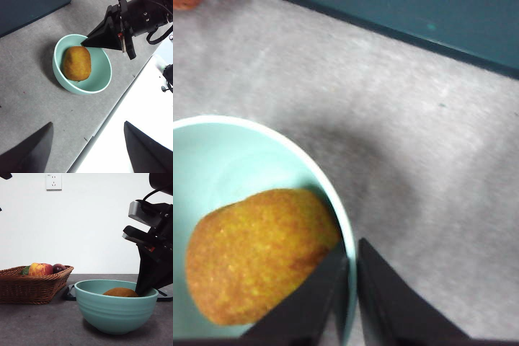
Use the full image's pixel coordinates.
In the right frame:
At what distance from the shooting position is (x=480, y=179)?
15.3cm

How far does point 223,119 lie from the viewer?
0.387 feet

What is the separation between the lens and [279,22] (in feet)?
0.647

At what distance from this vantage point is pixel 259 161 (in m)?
0.154

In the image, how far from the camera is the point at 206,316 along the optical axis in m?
0.130

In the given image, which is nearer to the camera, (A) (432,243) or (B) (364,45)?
(A) (432,243)

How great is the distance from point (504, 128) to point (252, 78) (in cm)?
14.2

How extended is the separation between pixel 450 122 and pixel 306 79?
0.084 metres

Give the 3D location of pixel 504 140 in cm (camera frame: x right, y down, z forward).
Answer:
(7.5, -1.5, 15.3)

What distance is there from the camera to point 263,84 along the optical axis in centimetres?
19.3

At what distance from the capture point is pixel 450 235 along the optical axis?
0.153m

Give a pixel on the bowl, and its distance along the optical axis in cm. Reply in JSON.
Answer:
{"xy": [187, 166], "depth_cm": 15.1}

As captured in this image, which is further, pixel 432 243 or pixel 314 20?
pixel 314 20

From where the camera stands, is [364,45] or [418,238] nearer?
[418,238]

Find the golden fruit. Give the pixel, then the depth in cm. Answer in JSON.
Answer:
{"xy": [256, 255], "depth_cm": 12.2}

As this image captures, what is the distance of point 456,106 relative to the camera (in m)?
0.162

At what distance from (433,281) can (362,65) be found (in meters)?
0.118

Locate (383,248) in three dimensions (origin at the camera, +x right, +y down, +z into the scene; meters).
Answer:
(0.019, 0.037, 0.160)

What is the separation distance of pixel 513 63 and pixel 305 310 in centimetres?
14.4
